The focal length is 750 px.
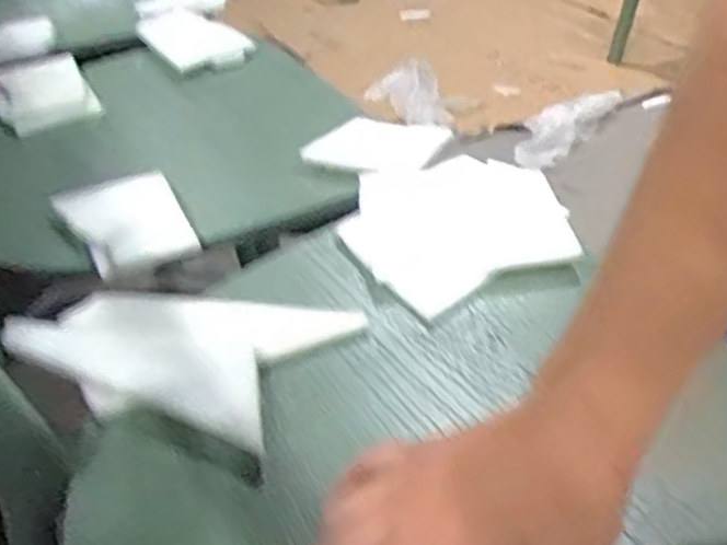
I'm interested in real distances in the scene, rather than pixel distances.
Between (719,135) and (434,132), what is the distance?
0.39 metres

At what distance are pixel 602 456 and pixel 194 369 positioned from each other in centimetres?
28.2

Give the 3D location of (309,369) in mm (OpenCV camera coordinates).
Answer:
(-36, 64, 495)

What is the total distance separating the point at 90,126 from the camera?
810 millimetres

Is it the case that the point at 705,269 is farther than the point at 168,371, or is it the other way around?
the point at 168,371

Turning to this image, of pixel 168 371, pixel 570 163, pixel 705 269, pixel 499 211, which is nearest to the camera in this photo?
pixel 705 269

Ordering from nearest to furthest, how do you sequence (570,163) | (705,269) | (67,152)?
(705,269) → (67,152) → (570,163)

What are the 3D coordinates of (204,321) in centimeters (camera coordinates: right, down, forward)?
(-10.9, 3.3, 51.3)

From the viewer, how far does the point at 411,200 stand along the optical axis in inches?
23.96

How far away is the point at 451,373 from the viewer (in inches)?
19.36

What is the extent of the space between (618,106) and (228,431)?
1.58 metres

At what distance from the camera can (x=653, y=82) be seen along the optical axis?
84.92 inches

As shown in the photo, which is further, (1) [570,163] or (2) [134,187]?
(1) [570,163]

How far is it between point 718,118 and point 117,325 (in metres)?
0.38

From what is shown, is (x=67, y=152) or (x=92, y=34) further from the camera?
(x=92, y=34)

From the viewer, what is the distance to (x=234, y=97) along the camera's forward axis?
3.039 feet

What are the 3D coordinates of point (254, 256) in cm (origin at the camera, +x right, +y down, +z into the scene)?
(-8.6, -1.2, 58.7)

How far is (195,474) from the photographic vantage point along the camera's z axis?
0.44 meters

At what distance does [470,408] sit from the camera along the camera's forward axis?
473mm

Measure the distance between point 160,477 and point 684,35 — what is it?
2202 mm

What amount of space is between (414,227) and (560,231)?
112 millimetres

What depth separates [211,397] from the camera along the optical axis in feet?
1.56

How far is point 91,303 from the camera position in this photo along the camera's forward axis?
0.52 meters
